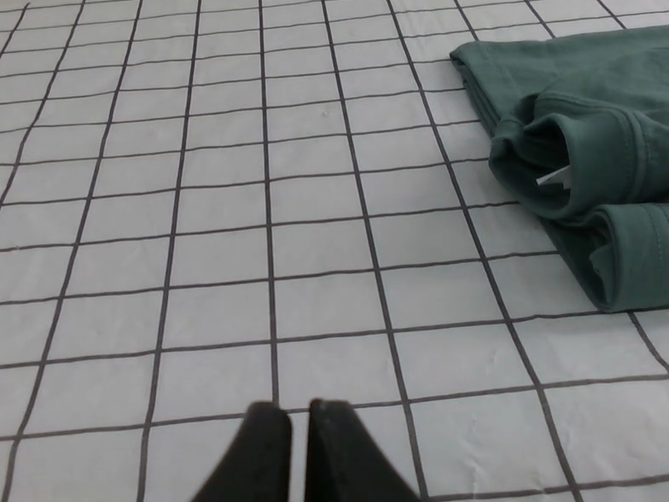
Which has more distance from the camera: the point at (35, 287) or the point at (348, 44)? the point at (348, 44)
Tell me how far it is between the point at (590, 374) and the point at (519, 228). 3.5 inches
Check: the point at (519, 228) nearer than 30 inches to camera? yes
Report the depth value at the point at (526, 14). 21.5 inches
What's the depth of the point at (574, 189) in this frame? 12.5 inches
